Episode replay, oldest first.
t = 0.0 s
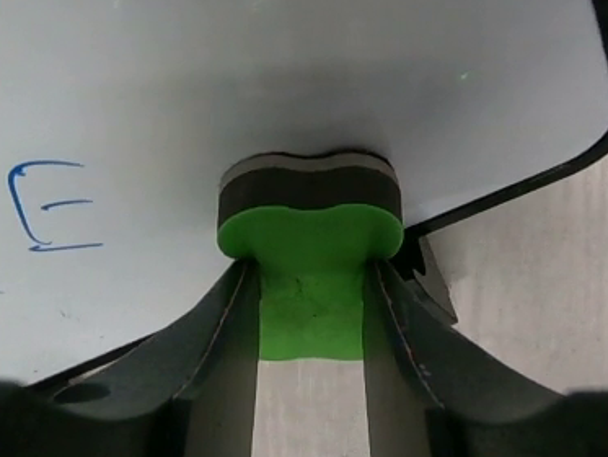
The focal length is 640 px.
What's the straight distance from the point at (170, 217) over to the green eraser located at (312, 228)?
4.6 cm.
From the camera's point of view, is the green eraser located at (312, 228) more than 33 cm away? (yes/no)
No.
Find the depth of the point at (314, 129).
14.6 cm.
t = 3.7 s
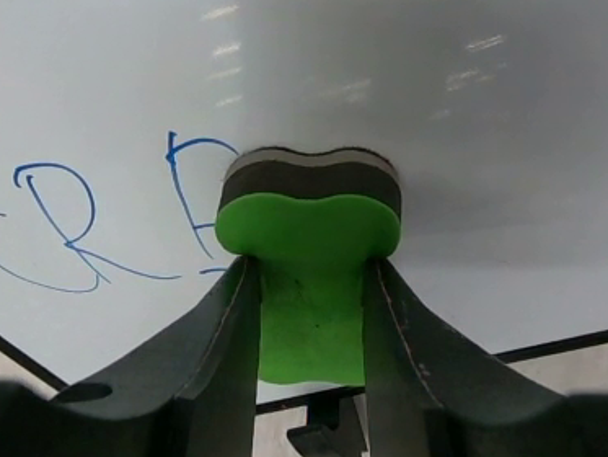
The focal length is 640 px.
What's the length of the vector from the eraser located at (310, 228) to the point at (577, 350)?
10.3 cm.
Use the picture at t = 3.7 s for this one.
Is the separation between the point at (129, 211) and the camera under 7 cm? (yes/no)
No.
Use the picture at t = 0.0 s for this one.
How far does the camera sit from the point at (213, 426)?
7.7 cm.
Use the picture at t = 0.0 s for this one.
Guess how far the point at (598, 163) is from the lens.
17.5 cm.
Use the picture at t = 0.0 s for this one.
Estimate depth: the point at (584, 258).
18.4 cm.
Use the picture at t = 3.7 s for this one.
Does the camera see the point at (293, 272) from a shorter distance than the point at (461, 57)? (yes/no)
No.
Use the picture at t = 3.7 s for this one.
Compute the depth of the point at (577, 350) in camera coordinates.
19.1 cm.
